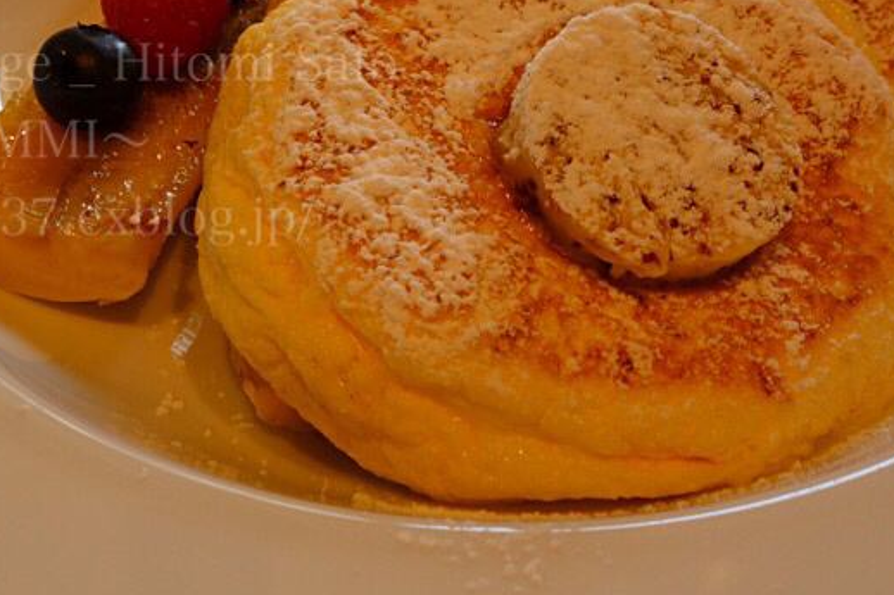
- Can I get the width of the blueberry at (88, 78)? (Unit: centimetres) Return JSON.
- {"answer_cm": 1.6}
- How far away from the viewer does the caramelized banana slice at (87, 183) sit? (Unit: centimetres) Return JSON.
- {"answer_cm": 24.4}
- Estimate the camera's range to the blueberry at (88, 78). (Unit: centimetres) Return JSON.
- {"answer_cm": 24.6}
